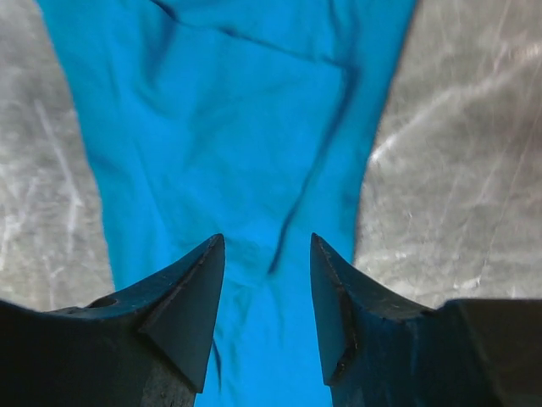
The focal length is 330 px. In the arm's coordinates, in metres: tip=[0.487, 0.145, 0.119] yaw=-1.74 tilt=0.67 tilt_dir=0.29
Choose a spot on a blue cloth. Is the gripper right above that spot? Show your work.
Blue cloth: pixel (229, 112)
Where the gripper would land: (317, 190)
Gap right in the image ≈ -0.066 m
Gap up in the image ≈ 0.054 m
Image right, in the arm's axes = (cos(yaw), sin(yaw)) = (cos(-1.74), sin(-1.74)) = (-0.168, -0.986)
Image up, in the arm's axes = (-sin(yaw), cos(yaw)) = (0.986, -0.168)
Move = gap right × image right + gap up × image up = -0.066 × (-0.168, -0.986) + 0.054 × (0.986, -0.168) = (0.064, 0.056) m
New position = tip + move = (0.487, 0.145) + (0.064, 0.056) = (0.551, 0.201) m
Distance to move = √(0.064² + 0.056²) = 0.085 m
Lined up (within 0.02 m)? 0.085 ≥ 0.02, so no
